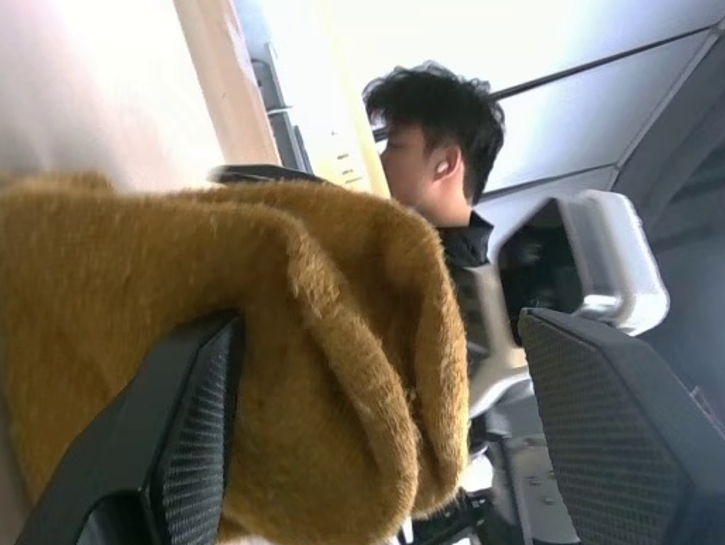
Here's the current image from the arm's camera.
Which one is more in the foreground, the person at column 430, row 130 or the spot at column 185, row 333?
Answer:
the spot at column 185, row 333
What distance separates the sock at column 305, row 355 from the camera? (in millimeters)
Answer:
about 97 mm
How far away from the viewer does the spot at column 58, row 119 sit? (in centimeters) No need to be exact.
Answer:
about 17 cm
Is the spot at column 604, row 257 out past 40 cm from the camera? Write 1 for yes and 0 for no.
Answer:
0
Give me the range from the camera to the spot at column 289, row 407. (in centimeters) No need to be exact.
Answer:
about 10 cm
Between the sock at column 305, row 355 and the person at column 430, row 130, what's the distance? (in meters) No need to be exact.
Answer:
about 0.90 m
